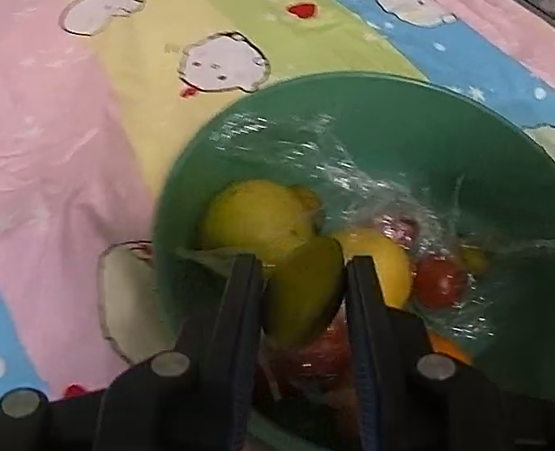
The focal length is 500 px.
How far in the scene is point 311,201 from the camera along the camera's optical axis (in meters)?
0.257

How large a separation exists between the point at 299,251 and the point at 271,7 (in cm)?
35.2

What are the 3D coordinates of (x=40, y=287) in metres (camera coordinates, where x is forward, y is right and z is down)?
(0.235, -0.122, 0.035)

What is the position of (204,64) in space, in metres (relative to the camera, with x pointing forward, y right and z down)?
(0.357, -0.056, -0.120)

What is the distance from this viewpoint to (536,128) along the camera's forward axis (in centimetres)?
36.9

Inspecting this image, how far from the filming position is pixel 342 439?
0.622 feet

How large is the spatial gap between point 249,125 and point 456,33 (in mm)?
303

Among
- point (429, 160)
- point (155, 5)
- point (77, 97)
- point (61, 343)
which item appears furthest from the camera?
point (155, 5)

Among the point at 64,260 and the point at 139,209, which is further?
the point at 139,209

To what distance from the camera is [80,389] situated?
0.728 feet

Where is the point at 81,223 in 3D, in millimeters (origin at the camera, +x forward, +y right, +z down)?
(249, -103, 2)

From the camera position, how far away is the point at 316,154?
0.817ft

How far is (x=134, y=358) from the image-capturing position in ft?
0.716

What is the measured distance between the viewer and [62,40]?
1.170 feet

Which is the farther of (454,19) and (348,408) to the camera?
(454,19)

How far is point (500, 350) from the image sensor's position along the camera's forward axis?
0.242 metres

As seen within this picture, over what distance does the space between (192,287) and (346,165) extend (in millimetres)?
103

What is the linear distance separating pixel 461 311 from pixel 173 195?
0.533 feet

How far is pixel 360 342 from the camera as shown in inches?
3.62

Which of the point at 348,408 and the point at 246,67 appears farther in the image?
the point at 246,67

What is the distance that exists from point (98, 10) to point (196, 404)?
0.398 metres

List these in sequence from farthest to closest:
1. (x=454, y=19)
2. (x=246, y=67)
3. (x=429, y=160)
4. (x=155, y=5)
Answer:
(x=454, y=19) → (x=155, y=5) → (x=246, y=67) → (x=429, y=160)
